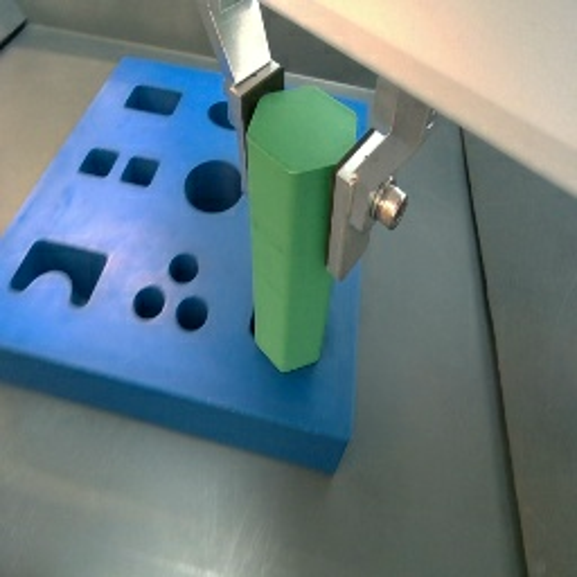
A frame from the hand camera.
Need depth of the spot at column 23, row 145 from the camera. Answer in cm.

34.1 cm.

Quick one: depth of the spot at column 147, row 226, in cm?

23.2 cm.

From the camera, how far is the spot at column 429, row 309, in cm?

27.4 cm.

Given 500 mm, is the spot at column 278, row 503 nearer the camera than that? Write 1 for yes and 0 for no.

1

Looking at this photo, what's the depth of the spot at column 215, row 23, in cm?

11.6 cm.

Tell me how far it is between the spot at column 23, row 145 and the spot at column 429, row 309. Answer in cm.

39.2 cm.

